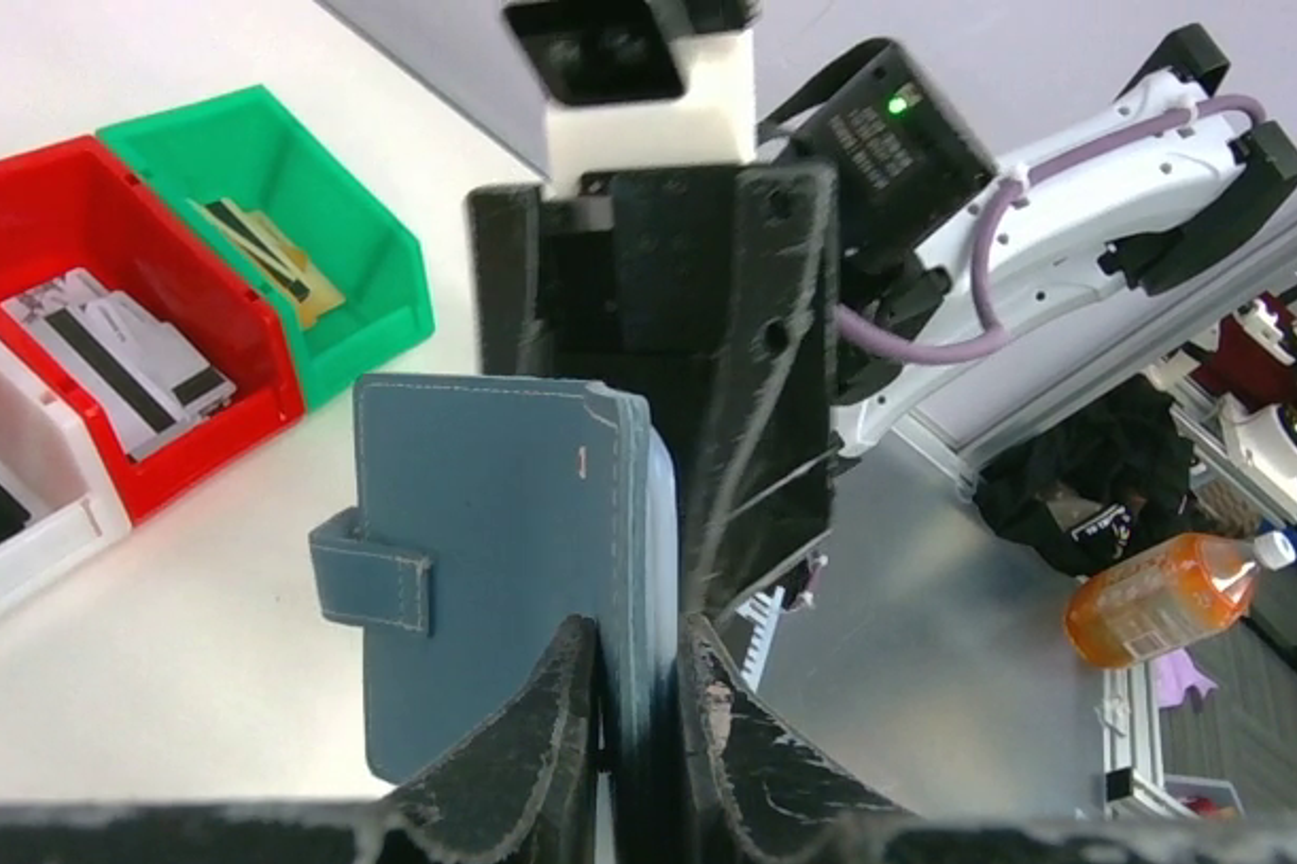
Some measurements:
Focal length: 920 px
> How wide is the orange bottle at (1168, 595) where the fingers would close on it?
about 3.5 inches
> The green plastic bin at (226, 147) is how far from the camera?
about 22.4 inches
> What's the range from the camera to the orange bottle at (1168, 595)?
about 33.1 inches
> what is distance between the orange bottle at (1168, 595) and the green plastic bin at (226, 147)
about 33.4 inches
